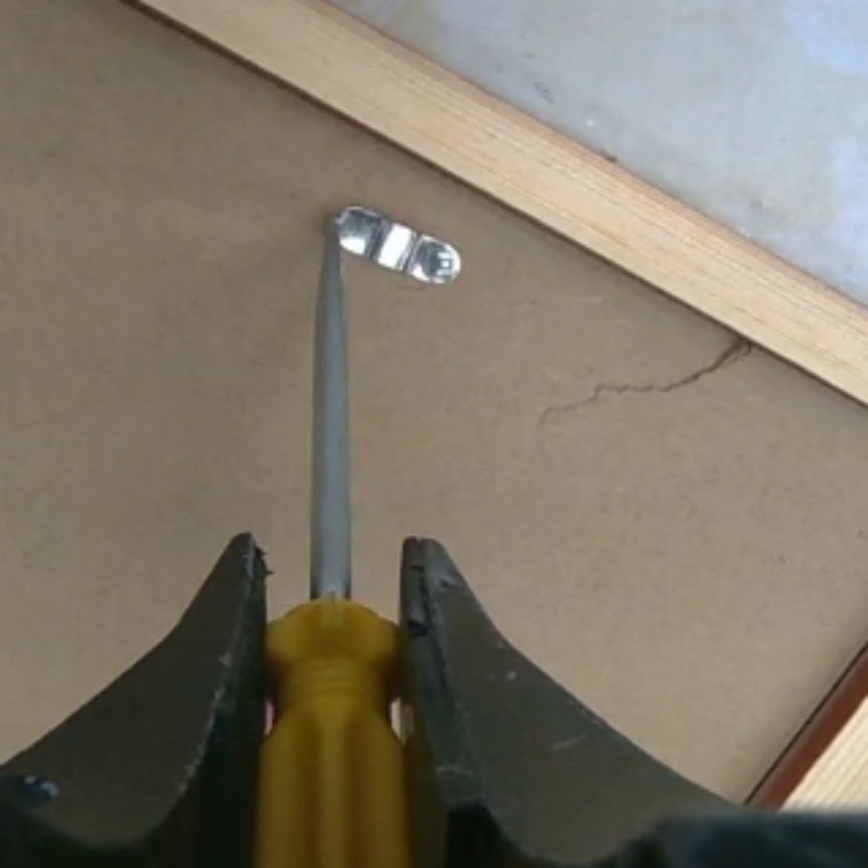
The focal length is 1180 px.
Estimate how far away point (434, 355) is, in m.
0.22
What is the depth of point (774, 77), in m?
0.21
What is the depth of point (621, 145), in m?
0.21
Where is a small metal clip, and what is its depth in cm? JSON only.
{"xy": [393, 243], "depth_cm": 21.1}
